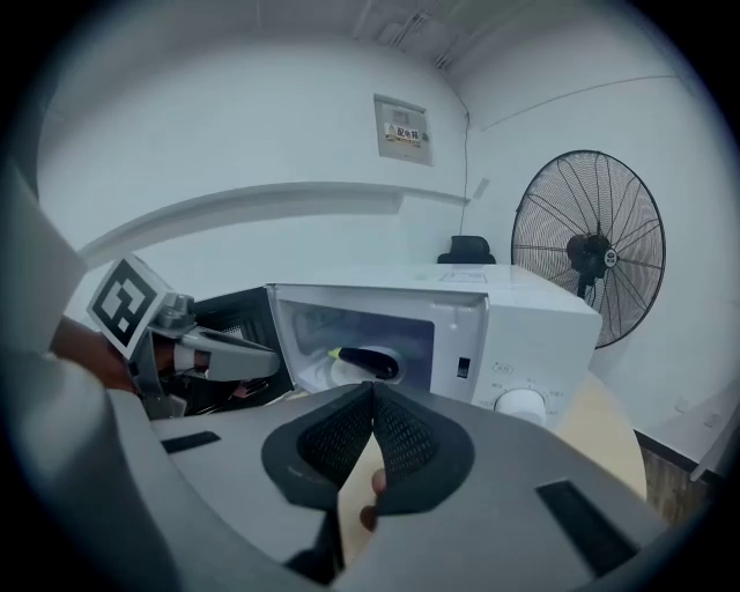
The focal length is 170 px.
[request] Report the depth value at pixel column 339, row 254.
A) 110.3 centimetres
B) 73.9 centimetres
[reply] A)
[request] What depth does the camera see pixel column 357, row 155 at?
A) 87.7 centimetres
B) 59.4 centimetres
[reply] A)
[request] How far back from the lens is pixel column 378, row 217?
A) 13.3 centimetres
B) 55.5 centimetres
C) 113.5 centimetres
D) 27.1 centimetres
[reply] C)
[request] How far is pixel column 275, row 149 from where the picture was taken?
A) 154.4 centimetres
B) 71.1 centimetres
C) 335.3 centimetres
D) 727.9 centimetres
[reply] B)
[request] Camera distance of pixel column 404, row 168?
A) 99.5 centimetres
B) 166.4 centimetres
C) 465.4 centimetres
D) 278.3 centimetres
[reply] A)
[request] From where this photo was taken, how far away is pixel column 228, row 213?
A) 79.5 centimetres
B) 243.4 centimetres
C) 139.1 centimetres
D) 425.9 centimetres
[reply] A)
